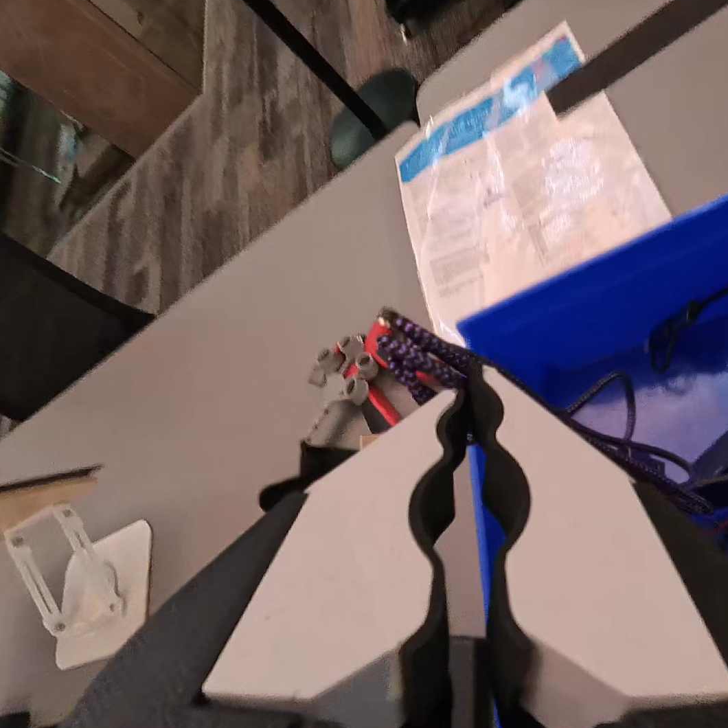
Q1. distance camera the spot at (676, 281)
Give it in cm.
A1. approximately 32.6 cm

Q2. Find the distance between the spot at (68, 603) and the camera. Give it in cm.
A2. approximately 87.5 cm

Q3. distance camera the spot at (231, 36)
Give it in cm.
A3. approximately 322.2 cm

Q4. What's the depth to the spot at (243, 218) (cm)?
A4. approximately 247.6 cm

Q5. Estimate the camera's range to the spot at (217, 1). Give it in cm.
A5. approximately 355.1 cm

Q6. How long would a straight line from the spot at (68, 603) to the spot at (217, 1) be (cm)?
A6. approximately 352.7 cm

